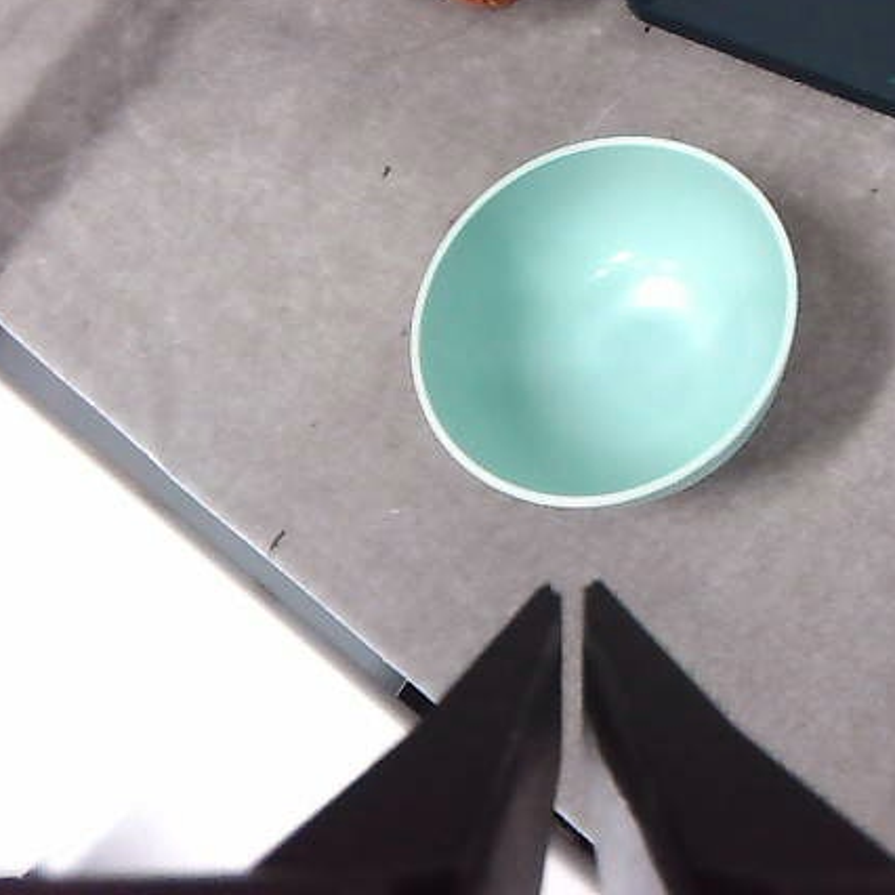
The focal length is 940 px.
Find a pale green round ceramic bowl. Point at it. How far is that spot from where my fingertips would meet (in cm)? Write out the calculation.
Where the fingertips would meet: at (574, 615), depth ≈ 12.3 cm
Pale green round ceramic bowl: at (608, 322), depth ≈ 33.3 cm
Ahead = object depth − fingertip depth = 33.3 − 12.3 = 21.0 cm
Right of the fingertips ≈ 1.4 cm
Down from the fingertips ≈ -5.3 cm
Total distance = √(ahead² + right² + down²) = √(21.0² + 1.4² + (-5.3)²) = 21.7 cm
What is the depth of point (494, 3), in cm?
40.6
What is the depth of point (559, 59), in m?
0.389
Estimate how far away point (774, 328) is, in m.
0.268
